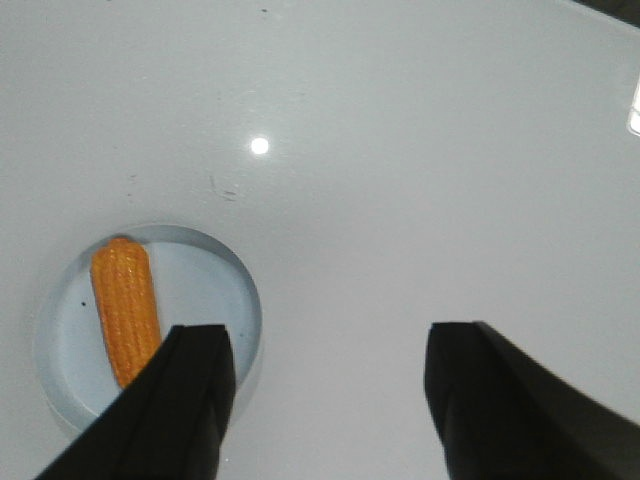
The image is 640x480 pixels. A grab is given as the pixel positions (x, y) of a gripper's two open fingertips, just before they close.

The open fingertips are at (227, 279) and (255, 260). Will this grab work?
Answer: Yes

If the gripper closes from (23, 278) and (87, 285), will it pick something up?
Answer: No

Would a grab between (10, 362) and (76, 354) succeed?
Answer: Yes

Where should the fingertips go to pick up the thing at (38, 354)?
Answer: [[23, 355], [64, 348]]

